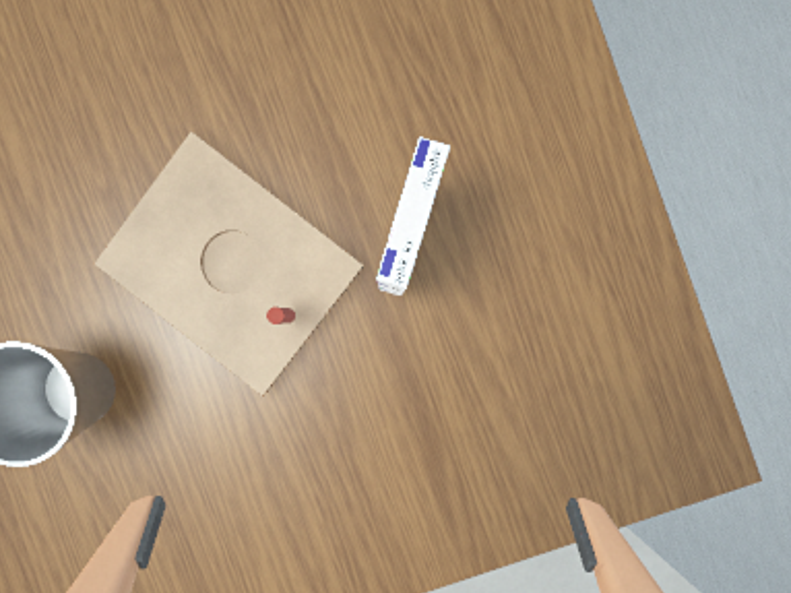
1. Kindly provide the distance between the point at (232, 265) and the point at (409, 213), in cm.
18
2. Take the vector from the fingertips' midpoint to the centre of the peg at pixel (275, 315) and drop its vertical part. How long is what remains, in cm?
8
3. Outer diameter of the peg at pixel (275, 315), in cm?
1
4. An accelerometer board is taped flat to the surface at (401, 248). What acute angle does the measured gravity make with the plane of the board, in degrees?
90
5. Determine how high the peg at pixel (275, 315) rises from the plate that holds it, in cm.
5
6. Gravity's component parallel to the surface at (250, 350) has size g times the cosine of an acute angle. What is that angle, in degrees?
90
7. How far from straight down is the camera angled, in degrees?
2
